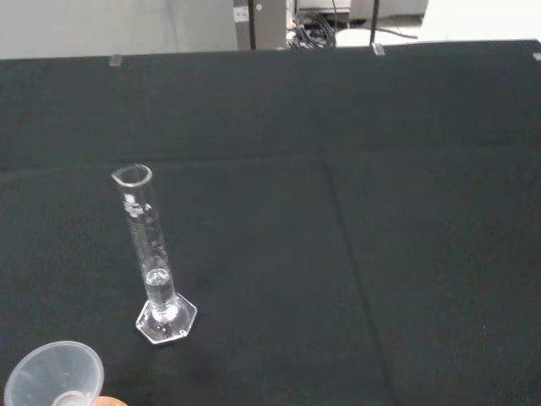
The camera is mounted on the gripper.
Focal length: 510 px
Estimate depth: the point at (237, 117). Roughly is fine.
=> 33 inches.
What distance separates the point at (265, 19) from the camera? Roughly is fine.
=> 76 inches.
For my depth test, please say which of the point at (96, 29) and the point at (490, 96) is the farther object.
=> The point at (96, 29).
